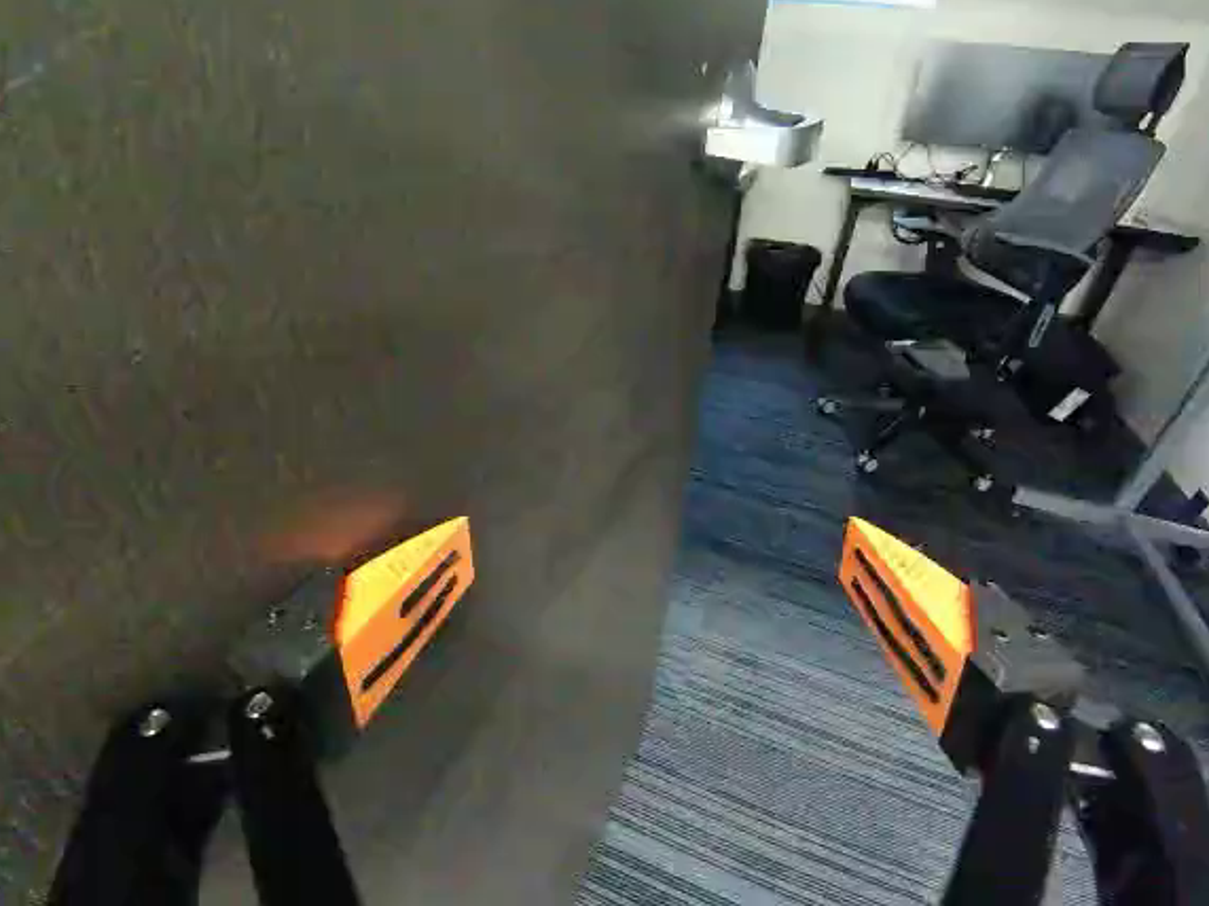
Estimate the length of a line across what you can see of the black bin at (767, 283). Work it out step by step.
Actual size ≈ 32.7 cm
Endpoints: (744, 281), (807, 289)
Size in pixels = √((807 − 744)² + (289 − 281)²) = 64 px
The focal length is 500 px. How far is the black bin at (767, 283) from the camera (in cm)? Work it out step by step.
Distance from the camera = focal length × actual size / size in pixels = 500 × 32.7 / 64 = 255.5 cm
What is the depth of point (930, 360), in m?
1.572
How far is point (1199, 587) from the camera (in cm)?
135.2
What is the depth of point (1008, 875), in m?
0.075
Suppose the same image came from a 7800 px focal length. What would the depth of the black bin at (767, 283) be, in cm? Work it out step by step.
Distance from the camera = focal length × actual size / size in pixels = 7800 × 32.7 / 64 = 3985.3 cm
